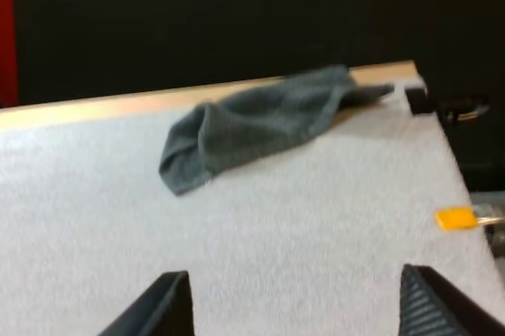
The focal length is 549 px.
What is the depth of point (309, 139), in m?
0.645
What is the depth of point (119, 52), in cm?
117.6
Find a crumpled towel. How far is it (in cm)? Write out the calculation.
Position in the image: (263, 124)
Edge pixels: (160, 162), (354, 81)
Size in the image = √((354 − 160)² + (162 − 81)²) = 210 px
Real size ≈ 25.9 cm
Distance from the camera = focal length × real size ÷ size in the image = 549 × 25.9 ÷ 210 = 67.7 cm
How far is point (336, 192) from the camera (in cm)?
57.4
